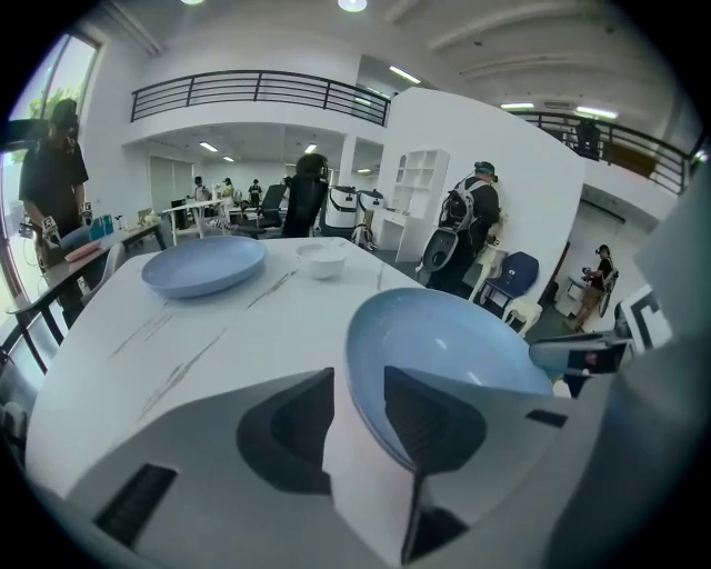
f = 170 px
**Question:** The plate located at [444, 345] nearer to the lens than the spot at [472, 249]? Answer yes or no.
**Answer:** Yes

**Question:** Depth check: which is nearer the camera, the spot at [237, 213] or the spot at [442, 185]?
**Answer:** The spot at [442, 185]

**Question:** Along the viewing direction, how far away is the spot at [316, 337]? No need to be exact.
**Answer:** 0.20 metres

